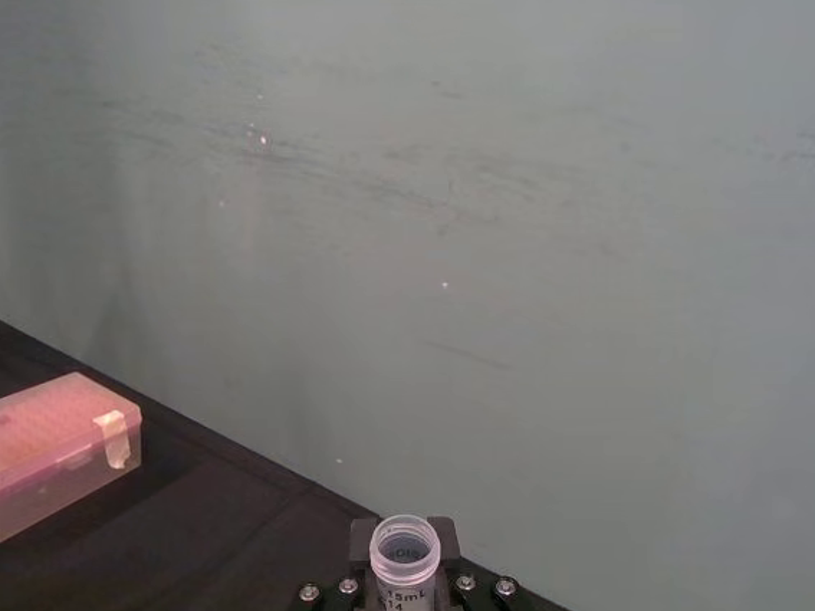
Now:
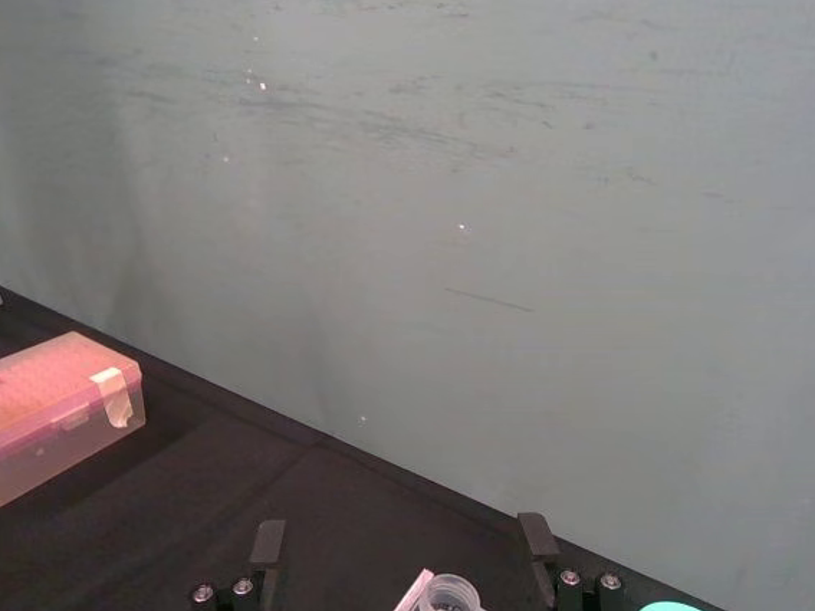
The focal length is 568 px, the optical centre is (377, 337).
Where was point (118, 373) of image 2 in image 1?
[120, 416]
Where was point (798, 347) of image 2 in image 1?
[749, 415]
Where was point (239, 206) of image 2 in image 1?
[231, 249]
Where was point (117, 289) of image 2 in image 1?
[100, 320]
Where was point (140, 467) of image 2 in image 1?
[136, 508]
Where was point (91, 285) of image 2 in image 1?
[74, 314]
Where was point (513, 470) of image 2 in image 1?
[484, 519]
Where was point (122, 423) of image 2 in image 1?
[120, 464]
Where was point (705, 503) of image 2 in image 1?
[664, 558]
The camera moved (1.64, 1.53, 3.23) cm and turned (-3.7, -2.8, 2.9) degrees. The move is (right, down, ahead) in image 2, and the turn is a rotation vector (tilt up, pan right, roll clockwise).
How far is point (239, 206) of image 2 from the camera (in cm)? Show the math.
In image 1: (231, 249)
Lens distortion: small
Without the rotation = (231, 249) rotated by (3.7, 2.8, -2.9) degrees = (254, 219)
Parallax in x = 254 − 239 = 15 px
Pixels from centre = 254 − 377 = -123 px
Depth = (focal length × move right − pixels from centre × move ahead) / parallax = (568 × 1.64 − (-123) × 3.23) / 15 = (931.52 − (-397.29)) / 15 = 1328.81 / 15 = 88.6 cm
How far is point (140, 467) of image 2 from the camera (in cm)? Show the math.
In image 1: (136, 508)
Lens distortion: small
Without the rotation = (136, 508) rotated by (3.7, 2.8, -2.9) degrees = (180, 477)
Parallax in x = 180 − 140 = 40 px
Pixels from centre = 180 − 377 = -197 px
Depth = (focal length × move right − pixels from centre × move ahead) / parallax = (568 × 1.64 − (-197) × 3.23) / 40 = (931.52 − (-636.31)) / 40 = 1567.83 / 40 = 39.2 cm
